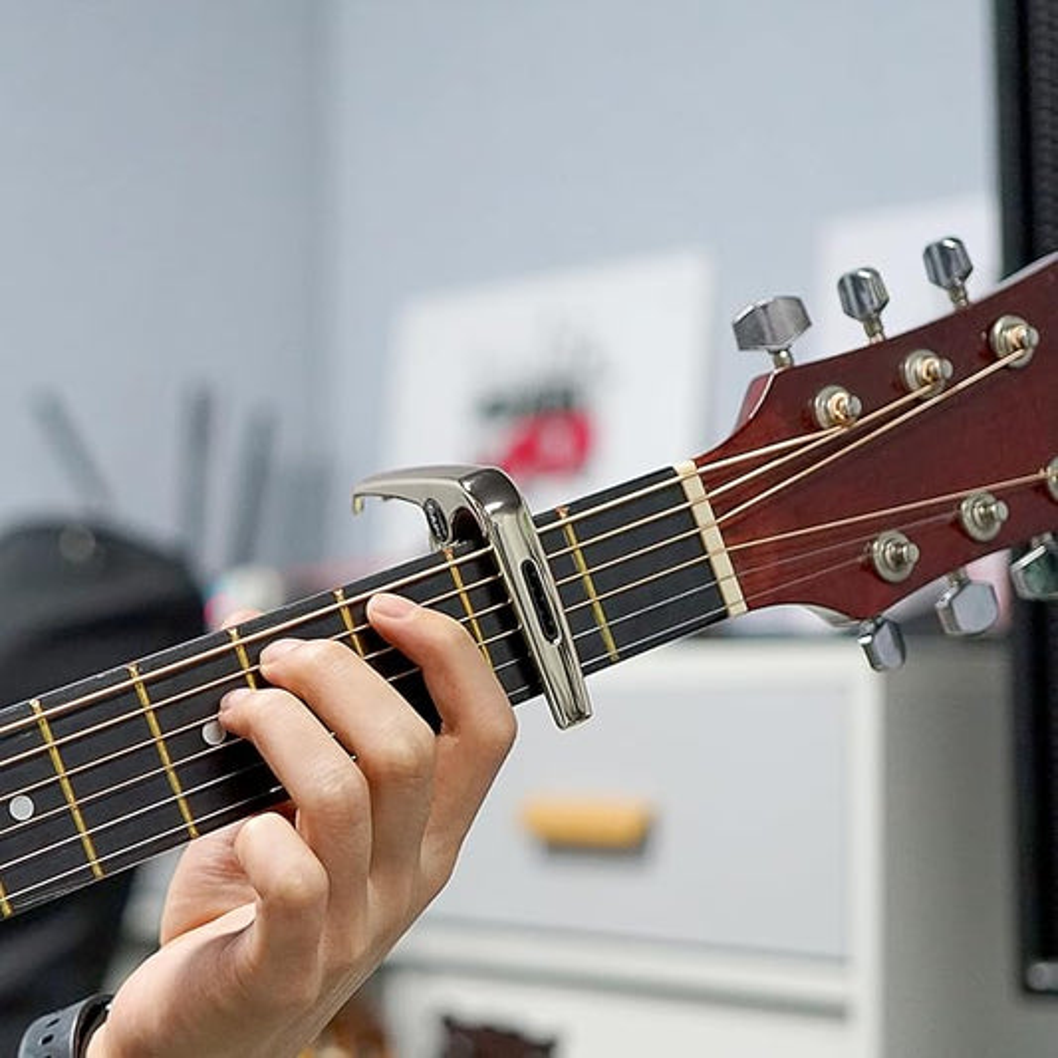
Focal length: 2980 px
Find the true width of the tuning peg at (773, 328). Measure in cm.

approximately 2.1 centimetres

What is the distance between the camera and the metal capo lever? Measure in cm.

approximately 78.5 centimetres

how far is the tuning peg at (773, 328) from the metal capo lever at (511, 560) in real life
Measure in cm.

approximately 9.8 centimetres

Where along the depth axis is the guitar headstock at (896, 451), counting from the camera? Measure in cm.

approximately 82.3 centimetres

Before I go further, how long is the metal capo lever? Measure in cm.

approximately 7.8 centimetres

